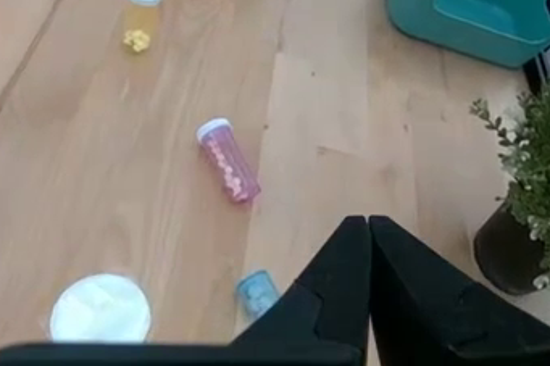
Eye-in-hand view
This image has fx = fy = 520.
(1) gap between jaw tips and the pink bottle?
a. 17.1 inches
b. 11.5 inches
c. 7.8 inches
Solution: b. 11.5 inches
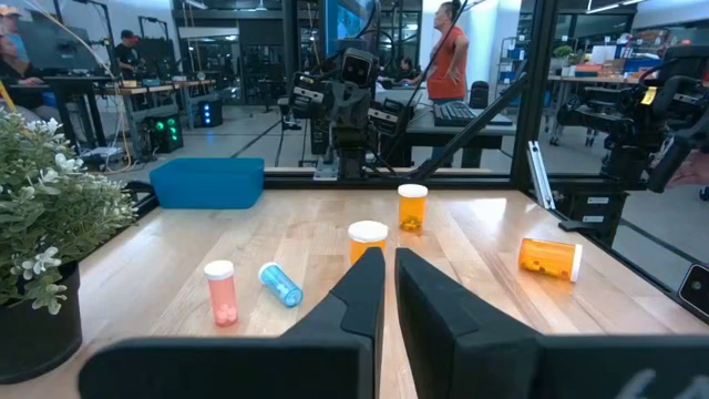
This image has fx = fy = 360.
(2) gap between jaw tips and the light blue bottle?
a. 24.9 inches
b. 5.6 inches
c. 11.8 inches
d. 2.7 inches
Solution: c. 11.8 inches
